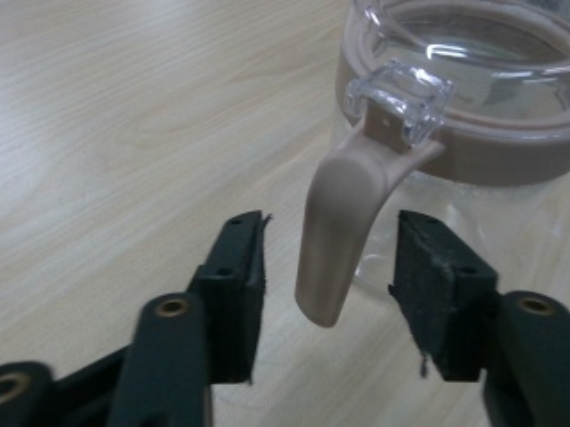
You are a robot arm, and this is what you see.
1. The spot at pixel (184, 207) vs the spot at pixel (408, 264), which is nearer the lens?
The spot at pixel (408, 264).
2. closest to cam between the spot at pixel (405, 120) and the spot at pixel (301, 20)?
The spot at pixel (405, 120).
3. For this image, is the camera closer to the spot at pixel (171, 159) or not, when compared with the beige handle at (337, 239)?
Nope.
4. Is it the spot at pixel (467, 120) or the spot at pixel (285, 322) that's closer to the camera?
The spot at pixel (467, 120).
